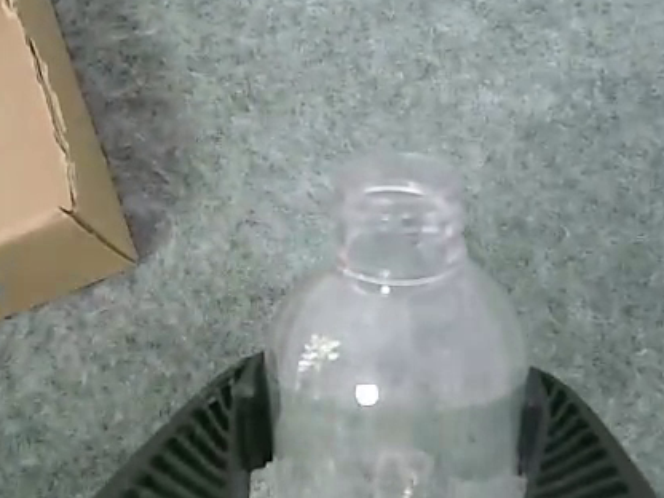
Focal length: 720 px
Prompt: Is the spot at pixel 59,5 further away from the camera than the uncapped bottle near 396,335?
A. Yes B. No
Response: A.

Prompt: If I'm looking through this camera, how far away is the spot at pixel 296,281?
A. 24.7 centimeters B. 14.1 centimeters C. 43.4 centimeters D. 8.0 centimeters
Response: A.

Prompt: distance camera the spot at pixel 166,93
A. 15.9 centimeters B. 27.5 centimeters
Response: B.

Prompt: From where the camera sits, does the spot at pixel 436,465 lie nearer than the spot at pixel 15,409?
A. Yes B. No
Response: A.

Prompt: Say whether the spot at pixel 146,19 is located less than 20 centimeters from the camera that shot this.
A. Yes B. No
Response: B.

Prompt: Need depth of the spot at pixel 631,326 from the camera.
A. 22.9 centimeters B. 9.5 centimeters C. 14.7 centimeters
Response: A.

